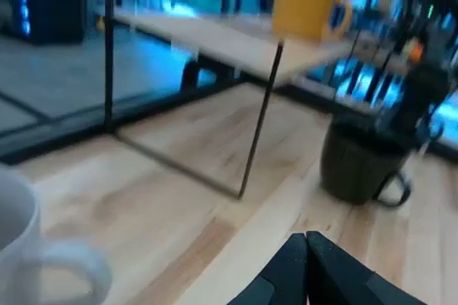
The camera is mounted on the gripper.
Q: Relative distance to fingertips: is the black mug located at (364,154) or the handle located at (389,204) closer?
A: The black mug
